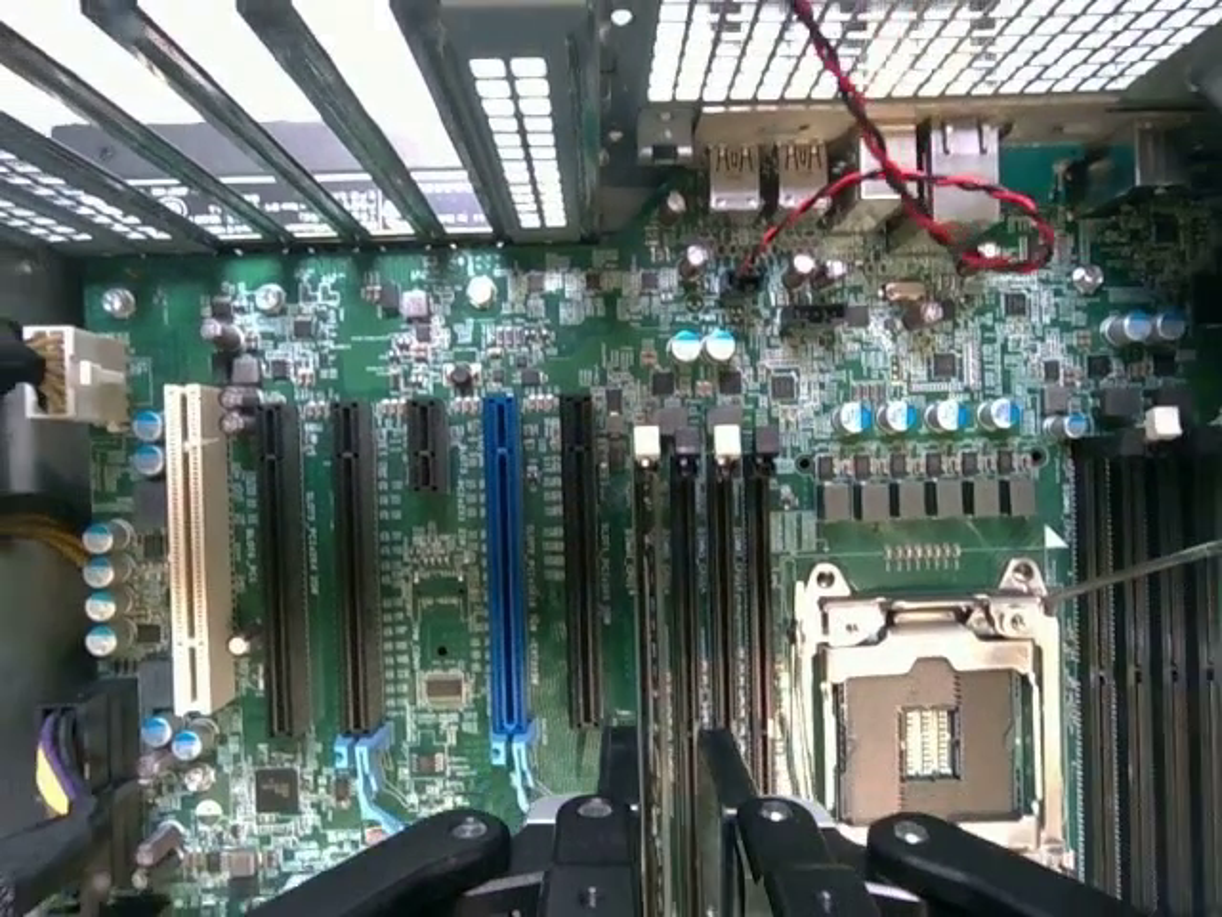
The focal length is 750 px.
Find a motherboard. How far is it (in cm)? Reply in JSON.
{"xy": [447, 514], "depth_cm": 20.8}
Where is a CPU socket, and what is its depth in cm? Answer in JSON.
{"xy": [936, 688], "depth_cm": 20.8}
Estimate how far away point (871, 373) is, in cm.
21.0
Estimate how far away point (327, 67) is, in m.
0.12
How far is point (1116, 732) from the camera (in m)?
0.21
